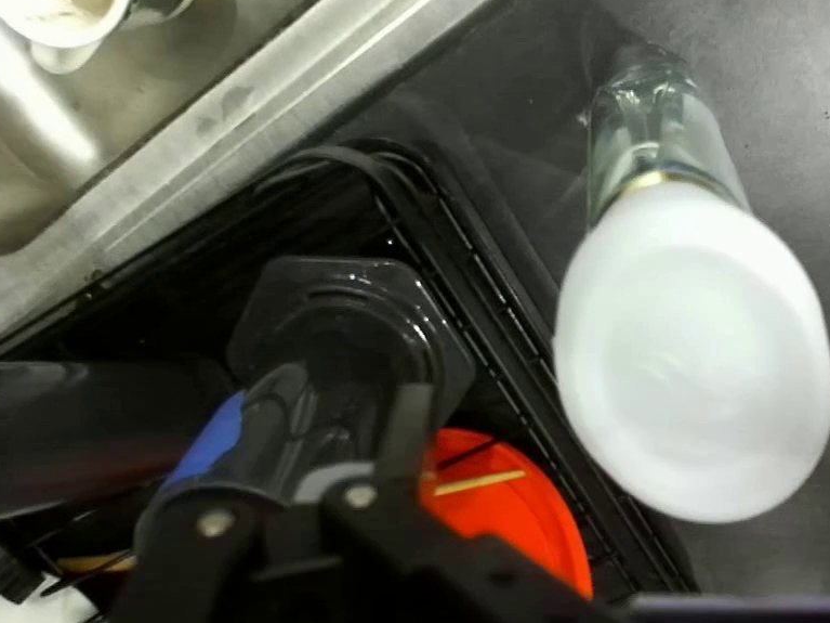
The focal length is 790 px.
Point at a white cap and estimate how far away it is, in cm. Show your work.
Position in the image: (694, 345)
Edges: (652, 186), (729, 521)
Size in pixels = √((729 − 652)² + (521 − 186)²) = 344 px
Real size ≈ 6.6 cm
Distance = focal length × real size / size in pixels = 790 × 6.6 / 344 = 15.2 cm
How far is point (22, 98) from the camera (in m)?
0.470
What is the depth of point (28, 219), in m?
0.416
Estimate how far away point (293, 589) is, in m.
0.110
